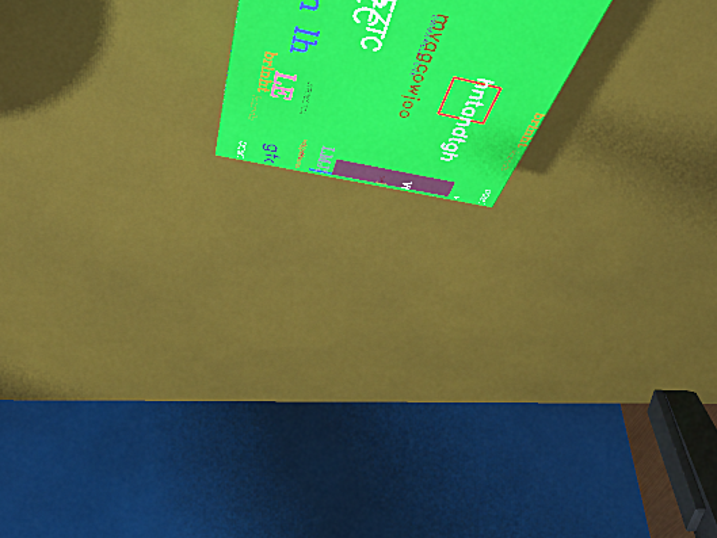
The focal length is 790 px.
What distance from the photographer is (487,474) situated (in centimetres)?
65.9

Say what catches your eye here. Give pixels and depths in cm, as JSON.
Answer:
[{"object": "box", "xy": [410, 54], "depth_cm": 20.7}]

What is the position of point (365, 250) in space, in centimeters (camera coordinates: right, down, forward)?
(0.3, -0.8, 32.2)

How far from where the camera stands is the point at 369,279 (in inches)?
13.31

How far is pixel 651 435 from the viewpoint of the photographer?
2.255 meters

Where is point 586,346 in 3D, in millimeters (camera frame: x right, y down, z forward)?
(112, 38, 381)

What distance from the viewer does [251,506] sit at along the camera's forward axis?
0.636m

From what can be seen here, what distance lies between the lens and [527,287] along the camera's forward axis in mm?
343

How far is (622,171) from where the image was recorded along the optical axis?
0.287 metres

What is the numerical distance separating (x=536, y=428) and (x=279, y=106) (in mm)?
534

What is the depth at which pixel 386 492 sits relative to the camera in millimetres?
647

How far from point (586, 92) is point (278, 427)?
0.487 meters

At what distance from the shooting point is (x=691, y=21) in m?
0.238

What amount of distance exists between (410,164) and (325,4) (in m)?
0.058

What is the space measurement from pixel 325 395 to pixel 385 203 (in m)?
0.150
